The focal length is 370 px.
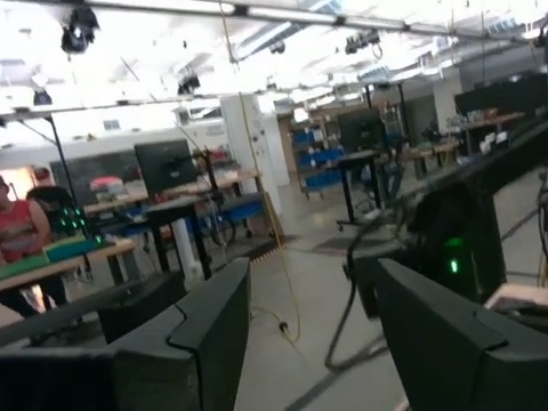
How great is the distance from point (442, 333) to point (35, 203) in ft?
12.344

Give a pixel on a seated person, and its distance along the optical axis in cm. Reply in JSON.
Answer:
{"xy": [9, 234], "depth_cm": 307.0}

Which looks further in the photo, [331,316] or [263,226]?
[263,226]

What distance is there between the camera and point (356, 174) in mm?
4977

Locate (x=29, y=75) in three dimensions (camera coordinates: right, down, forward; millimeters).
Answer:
(-2897, -1534, 4404)

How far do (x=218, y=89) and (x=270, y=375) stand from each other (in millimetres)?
4471

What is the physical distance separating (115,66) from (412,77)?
4157mm

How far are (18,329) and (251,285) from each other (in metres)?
1.933

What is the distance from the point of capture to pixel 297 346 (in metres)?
2.357

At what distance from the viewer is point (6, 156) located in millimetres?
4069

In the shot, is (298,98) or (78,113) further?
(298,98)

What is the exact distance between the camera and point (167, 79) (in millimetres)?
5335

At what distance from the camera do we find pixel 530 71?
5.076 metres

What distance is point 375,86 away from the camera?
5565 mm

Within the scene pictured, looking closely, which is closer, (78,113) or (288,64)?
(78,113)

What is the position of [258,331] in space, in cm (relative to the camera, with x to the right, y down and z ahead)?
(-11.1, 91.5, 267.4)

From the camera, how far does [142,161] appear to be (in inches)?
113.99

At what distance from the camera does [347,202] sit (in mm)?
4923
